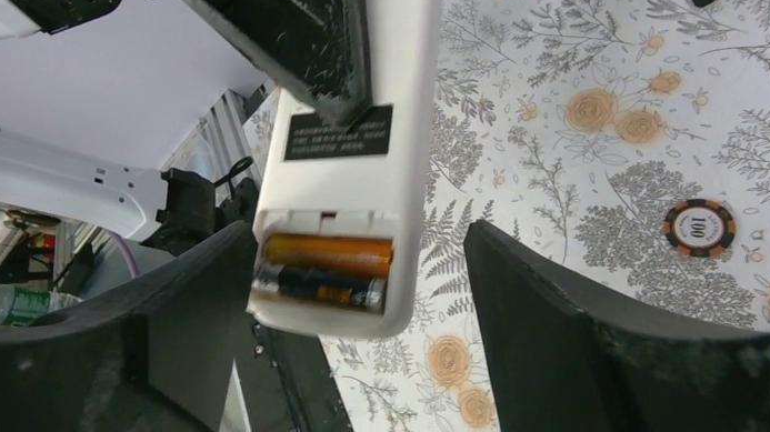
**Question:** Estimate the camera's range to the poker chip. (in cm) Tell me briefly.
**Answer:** Around 31.6 cm.

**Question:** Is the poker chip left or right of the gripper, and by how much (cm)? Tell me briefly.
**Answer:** Best guess: 22.5 cm right.

